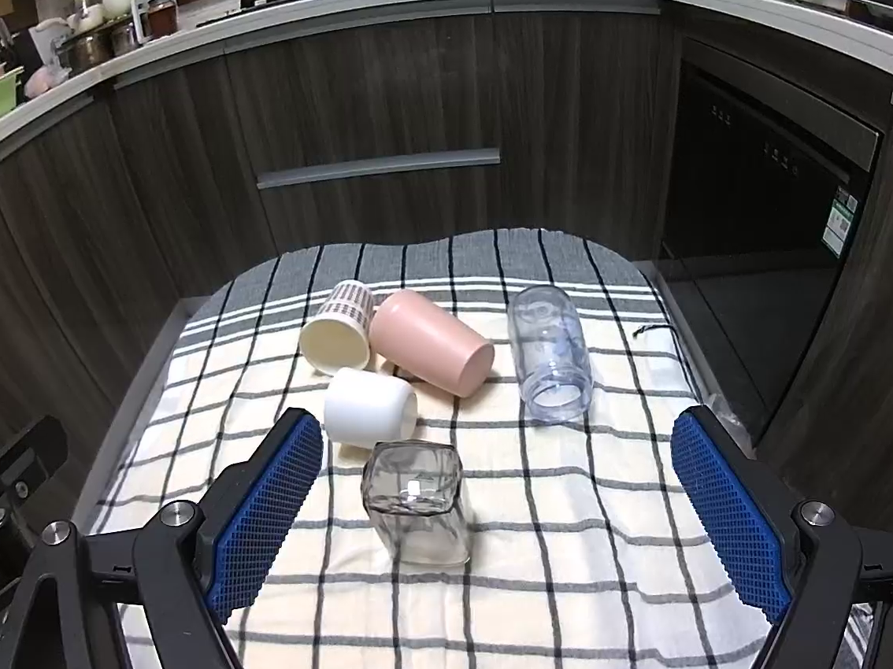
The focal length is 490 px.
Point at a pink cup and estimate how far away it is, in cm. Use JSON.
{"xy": [416, 334], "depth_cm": 44.0}
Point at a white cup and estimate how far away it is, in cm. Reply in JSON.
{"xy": [368, 408], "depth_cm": 37.3}
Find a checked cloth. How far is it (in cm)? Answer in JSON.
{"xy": [591, 629], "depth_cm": 26.1}
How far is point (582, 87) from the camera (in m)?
0.99
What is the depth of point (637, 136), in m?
1.07
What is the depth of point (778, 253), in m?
0.67
